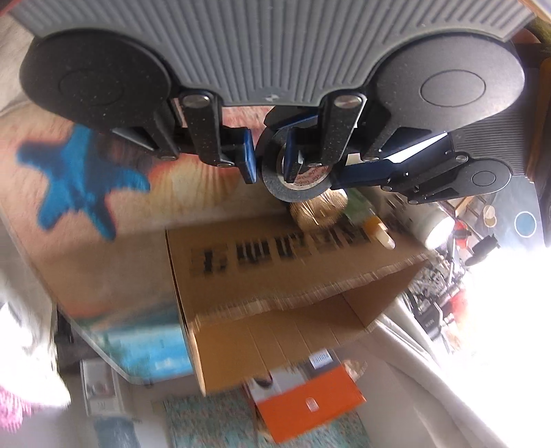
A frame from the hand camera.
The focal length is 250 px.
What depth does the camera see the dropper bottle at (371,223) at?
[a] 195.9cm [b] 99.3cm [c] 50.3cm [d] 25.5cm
d
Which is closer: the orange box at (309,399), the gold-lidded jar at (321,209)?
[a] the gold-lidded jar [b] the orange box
a
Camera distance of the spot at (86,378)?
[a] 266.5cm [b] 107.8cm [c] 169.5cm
b
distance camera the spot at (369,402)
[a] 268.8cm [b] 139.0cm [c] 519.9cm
b
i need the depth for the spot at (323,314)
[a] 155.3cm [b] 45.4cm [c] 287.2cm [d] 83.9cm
b
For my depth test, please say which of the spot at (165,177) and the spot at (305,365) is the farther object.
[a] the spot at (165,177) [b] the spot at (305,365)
b
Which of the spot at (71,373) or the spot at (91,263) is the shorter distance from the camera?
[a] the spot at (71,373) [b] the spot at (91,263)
b
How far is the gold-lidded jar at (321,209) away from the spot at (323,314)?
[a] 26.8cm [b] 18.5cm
a
